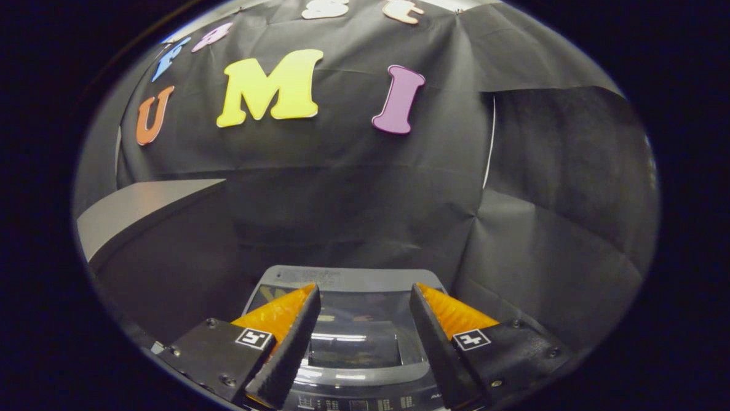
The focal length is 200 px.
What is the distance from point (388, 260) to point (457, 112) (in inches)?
28.68

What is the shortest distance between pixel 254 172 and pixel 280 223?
0.758 feet

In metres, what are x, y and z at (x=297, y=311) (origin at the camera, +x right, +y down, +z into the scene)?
(-0.041, 0.073, 0.099)

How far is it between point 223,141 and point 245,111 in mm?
142

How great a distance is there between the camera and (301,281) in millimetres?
320

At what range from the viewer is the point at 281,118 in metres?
0.519

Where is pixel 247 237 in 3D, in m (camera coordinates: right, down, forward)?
(-0.468, 0.143, 0.679)

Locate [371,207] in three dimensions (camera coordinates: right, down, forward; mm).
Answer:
(22, 6, 723)

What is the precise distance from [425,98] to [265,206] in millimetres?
717

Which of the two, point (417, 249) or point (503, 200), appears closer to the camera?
point (503, 200)

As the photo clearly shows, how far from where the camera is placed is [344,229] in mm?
743

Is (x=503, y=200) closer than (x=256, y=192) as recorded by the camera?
Yes

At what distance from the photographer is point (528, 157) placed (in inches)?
16.46

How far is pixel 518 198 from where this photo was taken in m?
0.474

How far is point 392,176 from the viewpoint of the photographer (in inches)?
27.09

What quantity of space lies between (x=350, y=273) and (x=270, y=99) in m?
0.607

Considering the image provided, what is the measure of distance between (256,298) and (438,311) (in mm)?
322

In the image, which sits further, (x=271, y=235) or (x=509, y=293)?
(x=271, y=235)

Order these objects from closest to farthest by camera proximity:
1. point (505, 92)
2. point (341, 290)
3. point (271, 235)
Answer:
1. point (341, 290)
2. point (505, 92)
3. point (271, 235)

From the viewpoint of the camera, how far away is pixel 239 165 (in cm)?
56.3

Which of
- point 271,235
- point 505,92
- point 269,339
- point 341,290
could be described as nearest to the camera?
point 269,339

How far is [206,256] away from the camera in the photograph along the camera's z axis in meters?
0.224

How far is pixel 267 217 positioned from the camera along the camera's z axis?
2.173 ft
